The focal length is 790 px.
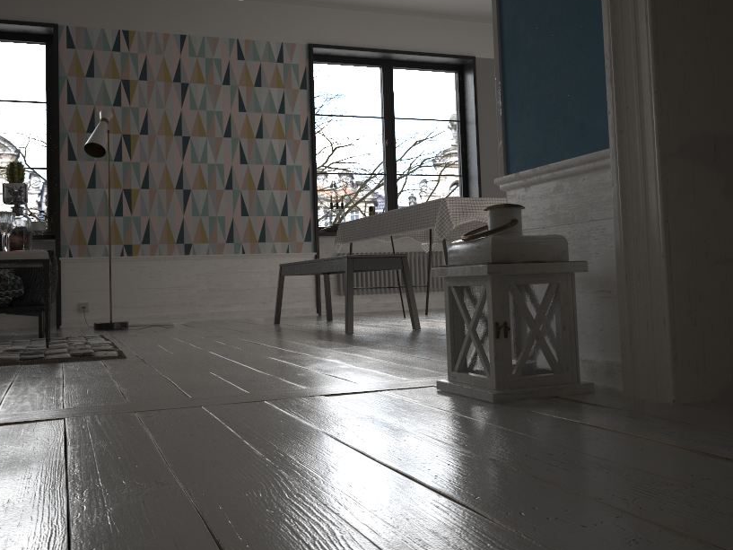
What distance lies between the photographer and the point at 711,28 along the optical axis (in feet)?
6.02

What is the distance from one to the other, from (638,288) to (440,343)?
1904 mm

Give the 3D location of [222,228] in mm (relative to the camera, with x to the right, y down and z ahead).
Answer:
(-1319, -430, 7267)

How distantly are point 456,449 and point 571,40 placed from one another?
123 centimetres

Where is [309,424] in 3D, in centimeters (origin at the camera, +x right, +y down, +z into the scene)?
(-12, 31, 166)

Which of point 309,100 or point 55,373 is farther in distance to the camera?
point 309,100

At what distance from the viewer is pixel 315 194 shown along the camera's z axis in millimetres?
7558

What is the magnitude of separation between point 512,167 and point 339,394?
2.84ft

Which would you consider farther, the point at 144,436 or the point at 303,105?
the point at 303,105

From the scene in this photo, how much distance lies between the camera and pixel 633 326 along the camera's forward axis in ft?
6.08

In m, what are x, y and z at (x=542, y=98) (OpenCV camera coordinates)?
(0.50, -0.50, 2.23)

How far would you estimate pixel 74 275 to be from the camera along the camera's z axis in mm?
6790

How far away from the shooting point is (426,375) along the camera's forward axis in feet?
8.08

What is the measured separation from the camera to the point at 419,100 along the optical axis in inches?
1665

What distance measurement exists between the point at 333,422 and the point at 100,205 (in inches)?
226

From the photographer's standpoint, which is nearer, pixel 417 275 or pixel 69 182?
pixel 69 182

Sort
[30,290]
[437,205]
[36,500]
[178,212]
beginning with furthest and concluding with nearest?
[178,212], [30,290], [437,205], [36,500]

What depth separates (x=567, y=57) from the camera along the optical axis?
2.11 metres

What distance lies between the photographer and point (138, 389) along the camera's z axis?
2335 mm

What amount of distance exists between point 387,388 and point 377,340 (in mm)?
1829

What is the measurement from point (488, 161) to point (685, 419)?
6911 mm

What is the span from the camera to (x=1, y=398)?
2.24 metres

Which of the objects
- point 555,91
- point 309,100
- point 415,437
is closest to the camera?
point 415,437
